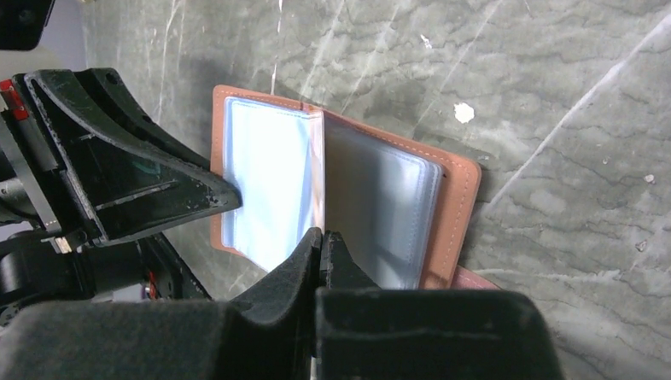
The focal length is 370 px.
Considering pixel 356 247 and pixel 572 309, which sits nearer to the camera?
pixel 572 309

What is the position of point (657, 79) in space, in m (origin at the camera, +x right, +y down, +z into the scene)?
(0.079, -0.027, 0.089)

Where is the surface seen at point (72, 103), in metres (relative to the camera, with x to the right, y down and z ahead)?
(-0.141, -0.046, 0.199)

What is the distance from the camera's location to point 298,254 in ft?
0.39

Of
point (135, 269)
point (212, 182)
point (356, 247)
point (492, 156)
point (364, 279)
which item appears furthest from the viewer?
point (135, 269)

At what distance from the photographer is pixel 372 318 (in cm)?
3.3

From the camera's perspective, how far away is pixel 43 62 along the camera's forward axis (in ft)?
0.72

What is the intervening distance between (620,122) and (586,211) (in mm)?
26

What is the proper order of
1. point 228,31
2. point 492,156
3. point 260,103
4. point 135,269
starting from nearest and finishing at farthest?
1. point 492,156
2. point 260,103
3. point 228,31
4. point 135,269

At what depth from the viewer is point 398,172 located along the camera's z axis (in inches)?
5.62

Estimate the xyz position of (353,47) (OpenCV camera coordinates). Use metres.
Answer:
(0.008, -0.062, 0.161)

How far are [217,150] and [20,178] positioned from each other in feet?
0.34

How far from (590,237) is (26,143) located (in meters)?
0.26

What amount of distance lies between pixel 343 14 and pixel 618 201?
126 mm

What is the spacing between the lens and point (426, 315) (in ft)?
0.11

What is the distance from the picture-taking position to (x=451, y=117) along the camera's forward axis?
13.2 cm

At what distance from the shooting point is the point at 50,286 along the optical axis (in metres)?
0.36

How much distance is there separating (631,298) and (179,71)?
31.9 cm

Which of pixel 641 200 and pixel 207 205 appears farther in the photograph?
pixel 207 205

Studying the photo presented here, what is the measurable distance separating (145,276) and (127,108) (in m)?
0.27

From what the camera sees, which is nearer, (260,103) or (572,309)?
(572,309)

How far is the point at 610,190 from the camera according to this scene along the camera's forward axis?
0.328ft

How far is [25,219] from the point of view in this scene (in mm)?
231
